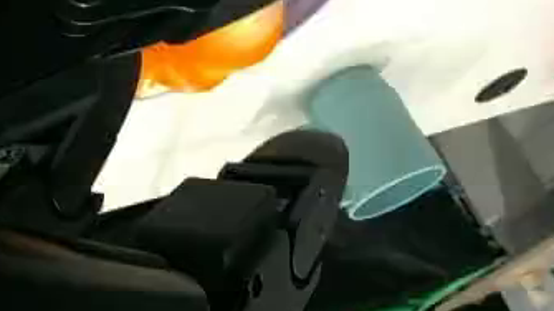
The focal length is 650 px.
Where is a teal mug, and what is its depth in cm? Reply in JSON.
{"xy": [394, 164], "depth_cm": 44.8}
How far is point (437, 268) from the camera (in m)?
1.054
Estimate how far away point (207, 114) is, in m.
0.460
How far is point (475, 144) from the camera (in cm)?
187.6
